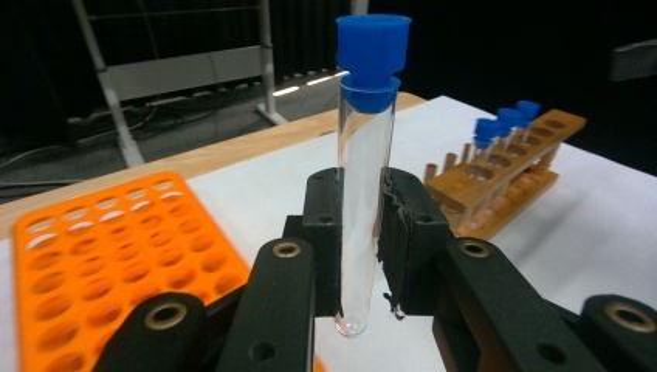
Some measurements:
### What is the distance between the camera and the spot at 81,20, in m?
about 1.241 m

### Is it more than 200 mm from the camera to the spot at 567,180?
yes

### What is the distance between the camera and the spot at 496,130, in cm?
about 24.4 cm

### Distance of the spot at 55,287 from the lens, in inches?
about 8.3 in

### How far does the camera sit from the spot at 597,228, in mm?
about 346 mm

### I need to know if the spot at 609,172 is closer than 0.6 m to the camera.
yes

